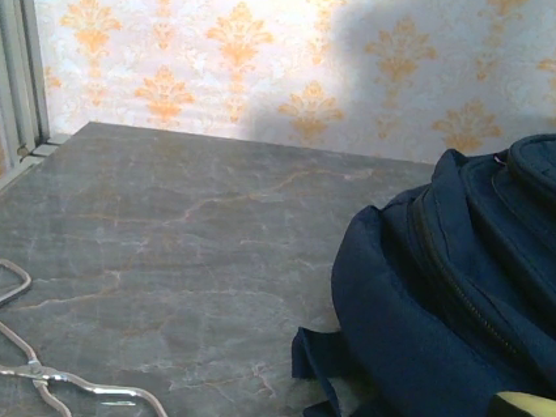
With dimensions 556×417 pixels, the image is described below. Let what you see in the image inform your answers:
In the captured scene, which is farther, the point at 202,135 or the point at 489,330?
the point at 202,135

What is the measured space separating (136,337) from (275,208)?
0.552 feet

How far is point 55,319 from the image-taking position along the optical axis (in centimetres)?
26.7

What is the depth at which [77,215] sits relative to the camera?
14.22 inches

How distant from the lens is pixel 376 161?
499 mm

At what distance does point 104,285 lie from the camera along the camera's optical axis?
29.6cm

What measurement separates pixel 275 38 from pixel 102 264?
266 mm

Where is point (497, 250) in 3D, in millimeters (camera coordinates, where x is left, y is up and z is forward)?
(-98, -19, 241)

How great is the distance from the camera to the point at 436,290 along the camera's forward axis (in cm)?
20.9

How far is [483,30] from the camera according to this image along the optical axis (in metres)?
0.45

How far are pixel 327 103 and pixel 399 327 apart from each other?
32.5 cm

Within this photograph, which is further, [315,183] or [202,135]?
[202,135]

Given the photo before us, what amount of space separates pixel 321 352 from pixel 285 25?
311 millimetres

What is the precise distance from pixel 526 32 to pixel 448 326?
343mm

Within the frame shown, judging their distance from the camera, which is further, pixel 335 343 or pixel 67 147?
pixel 67 147

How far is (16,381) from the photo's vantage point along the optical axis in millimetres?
228

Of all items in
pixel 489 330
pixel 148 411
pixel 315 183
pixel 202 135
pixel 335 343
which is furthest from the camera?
pixel 202 135

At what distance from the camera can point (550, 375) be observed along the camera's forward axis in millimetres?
177

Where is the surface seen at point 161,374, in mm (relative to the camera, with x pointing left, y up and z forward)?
(57, -81, 244)

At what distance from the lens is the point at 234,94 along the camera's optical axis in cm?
49.6

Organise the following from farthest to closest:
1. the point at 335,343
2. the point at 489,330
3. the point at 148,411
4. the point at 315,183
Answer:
1. the point at 315,183
2. the point at 335,343
3. the point at 148,411
4. the point at 489,330

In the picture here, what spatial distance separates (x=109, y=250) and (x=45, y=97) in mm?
267

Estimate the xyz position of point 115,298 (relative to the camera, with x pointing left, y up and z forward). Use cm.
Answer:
(9.4, -5.2, 28.7)
